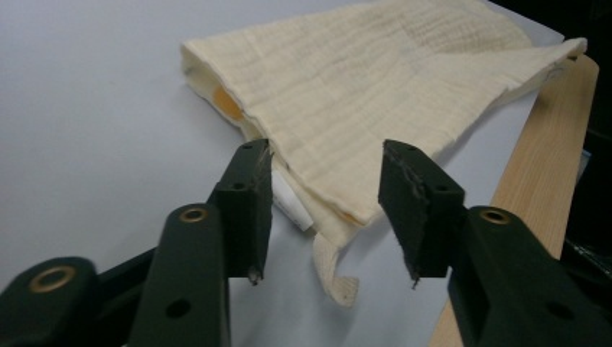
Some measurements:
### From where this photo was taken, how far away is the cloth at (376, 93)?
The cloth at (376, 93) sits about 8.1 inches away.

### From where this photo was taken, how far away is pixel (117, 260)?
Pixel (117, 260) sits about 4.6 inches away.

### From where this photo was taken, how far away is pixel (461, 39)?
Pixel (461, 39) sits about 10.6 inches away.

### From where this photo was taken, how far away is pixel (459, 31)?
Pixel (459, 31) sits about 10.7 inches away.

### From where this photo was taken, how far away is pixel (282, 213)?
Pixel (282, 213) sits about 5.6 inches away.

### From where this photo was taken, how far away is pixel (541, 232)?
Pixel (541, 232) sits about 7.3 inches away.

